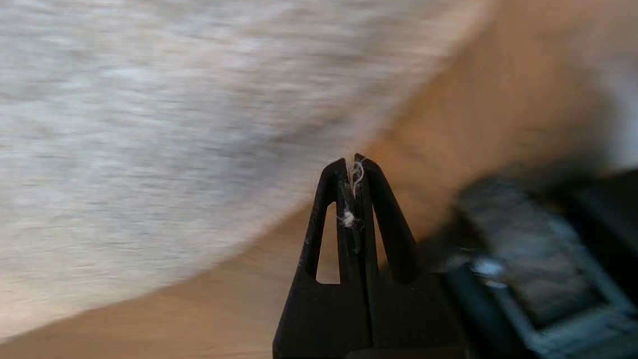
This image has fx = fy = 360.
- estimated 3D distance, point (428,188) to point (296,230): 5.3 inches
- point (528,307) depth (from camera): 12.1 inches
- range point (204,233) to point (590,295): 12.4 inches
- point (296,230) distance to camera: 12.6 inches
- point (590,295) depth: 11.5 inches
